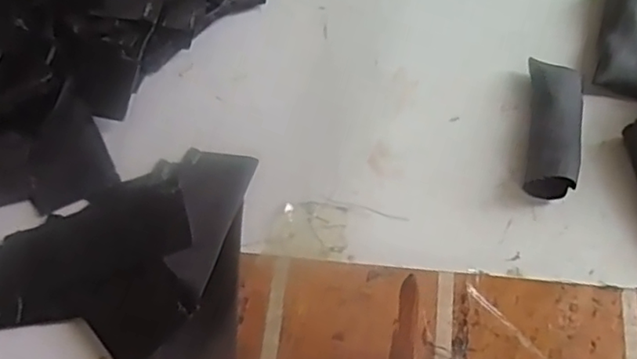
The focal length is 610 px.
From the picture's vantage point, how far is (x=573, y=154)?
1.283 feet

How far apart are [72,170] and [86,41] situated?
0.314 ft

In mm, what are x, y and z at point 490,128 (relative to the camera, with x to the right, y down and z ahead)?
(125, -37, 430)

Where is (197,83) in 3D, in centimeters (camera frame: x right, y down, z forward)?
(-9.2, -7.4, 47.4)

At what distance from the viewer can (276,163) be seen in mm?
429

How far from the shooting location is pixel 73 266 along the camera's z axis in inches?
15.98

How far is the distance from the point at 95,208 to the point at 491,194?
0.27 metres

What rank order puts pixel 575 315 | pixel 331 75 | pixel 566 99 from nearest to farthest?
pixel 575 315 < pixel 566 99 < pixel 331 75

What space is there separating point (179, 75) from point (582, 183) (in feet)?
1.01

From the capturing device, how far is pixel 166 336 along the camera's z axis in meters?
0.37

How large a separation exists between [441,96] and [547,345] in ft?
0.62

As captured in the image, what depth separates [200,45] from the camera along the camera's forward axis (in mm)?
485

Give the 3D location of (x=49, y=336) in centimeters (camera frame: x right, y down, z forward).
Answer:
(-16.1, 9.4, 39.1)

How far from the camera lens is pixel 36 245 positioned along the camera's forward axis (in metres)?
0.42

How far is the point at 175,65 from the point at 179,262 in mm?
168

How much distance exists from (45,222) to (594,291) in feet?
1.18

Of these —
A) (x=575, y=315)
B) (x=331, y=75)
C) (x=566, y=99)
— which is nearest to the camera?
(x=575, y=315)

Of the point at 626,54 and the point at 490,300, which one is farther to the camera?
the point at 626,54

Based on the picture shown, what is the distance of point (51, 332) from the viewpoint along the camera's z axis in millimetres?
392

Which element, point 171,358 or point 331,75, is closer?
point 171,358

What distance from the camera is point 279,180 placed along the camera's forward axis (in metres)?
0.42

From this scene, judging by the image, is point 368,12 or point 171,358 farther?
point 368,12

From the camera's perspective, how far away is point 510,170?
41.2 centimetres
